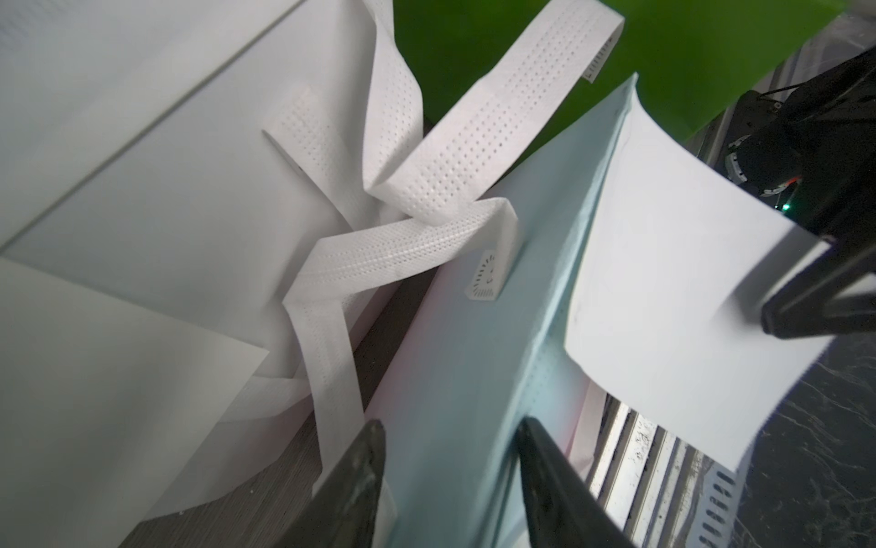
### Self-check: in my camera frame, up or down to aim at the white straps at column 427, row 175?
up

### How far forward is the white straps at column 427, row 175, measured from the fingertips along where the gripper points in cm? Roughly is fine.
roughly 4cm

